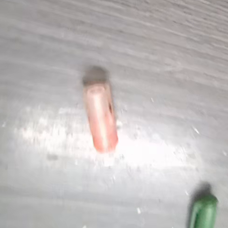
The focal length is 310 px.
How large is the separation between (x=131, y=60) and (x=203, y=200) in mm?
114

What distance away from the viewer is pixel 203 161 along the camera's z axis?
8.60 inches

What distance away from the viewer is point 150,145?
20.7cm

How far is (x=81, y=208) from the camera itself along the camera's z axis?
22.4 centimetres

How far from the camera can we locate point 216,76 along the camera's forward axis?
0.624 ft

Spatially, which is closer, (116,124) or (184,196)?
(116,124)

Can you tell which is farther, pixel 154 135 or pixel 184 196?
pixel 184 196

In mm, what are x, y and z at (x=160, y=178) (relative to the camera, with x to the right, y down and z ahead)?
(35, 41, 220)

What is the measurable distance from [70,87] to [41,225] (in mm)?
98

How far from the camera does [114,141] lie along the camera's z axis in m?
0.188

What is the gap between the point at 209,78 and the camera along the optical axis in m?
0.190

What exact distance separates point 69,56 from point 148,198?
0.112 meters

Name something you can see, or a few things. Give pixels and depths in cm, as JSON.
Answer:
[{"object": "peach cap", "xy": [101, 116], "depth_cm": 18.0}]

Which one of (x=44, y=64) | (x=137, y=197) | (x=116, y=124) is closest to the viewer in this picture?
(x=44, y=64)

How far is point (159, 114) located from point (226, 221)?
0.113 meters

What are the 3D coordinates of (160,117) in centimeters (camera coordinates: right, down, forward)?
(3.1, 0.1, 19.9)

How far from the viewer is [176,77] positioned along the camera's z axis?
0.617 ft

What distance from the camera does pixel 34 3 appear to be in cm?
16.2
